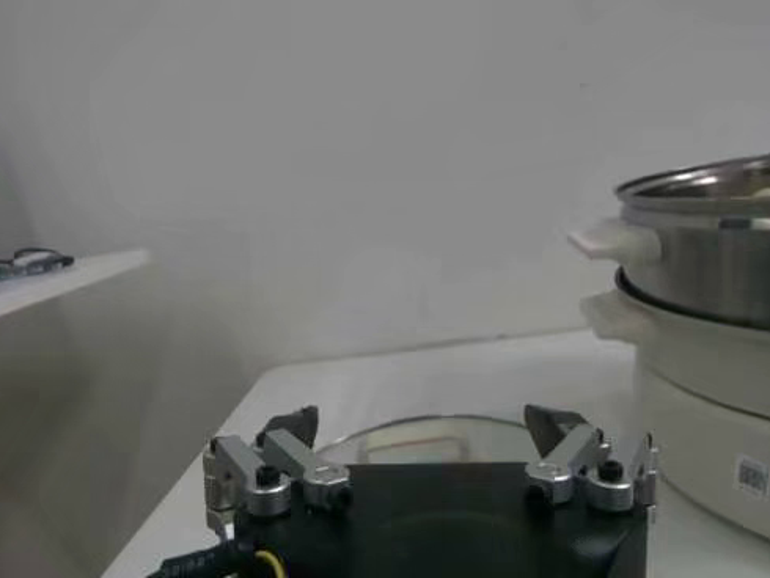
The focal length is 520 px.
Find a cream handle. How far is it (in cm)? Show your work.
Location: (619, 241)
Edge pixels: (569, 241), (659, 241)
Size in pixels = 659 - 569 = 90 px
Actual size ~ 6.2 cm
Distance from the camera = focal length * actual size / size in pixels = 520 * 6.2 / 90 = 35.8 cm
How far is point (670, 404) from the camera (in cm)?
36.1
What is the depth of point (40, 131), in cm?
71.6
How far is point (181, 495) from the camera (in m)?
0.483
